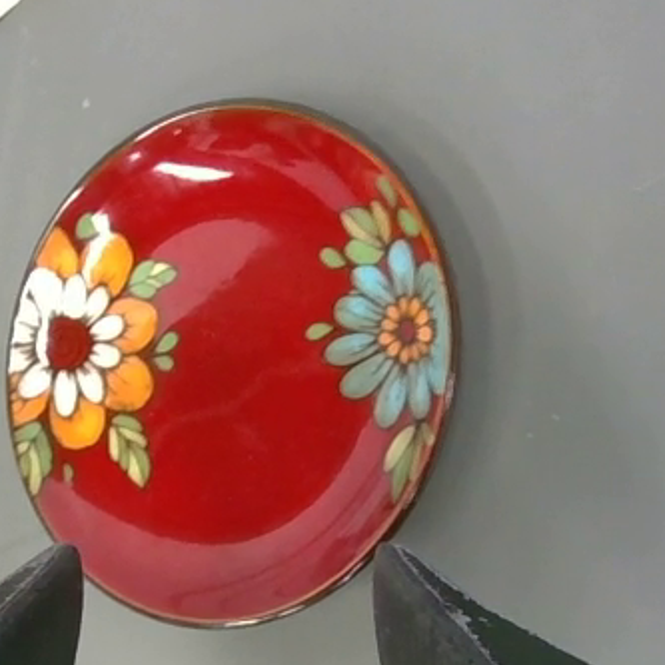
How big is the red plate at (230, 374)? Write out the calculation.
Physical size ≈ 15.6 cm
Opposite edges: (232, 104), (232, 624)
Size in pixels = 624 - 104 = 520 px
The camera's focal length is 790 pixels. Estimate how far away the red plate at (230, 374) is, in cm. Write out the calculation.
Distance = focal length × physical size / size in pixels = 790 × 15.6 / 520 = 23.7 cm
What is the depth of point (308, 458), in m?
0.228
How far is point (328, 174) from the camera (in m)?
0.222
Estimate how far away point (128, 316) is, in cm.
26.1
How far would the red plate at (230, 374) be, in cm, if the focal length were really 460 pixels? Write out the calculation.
Distance = focal length × physical size / size in pixels = 460 × 15.6 / 520 = 13.8 cm
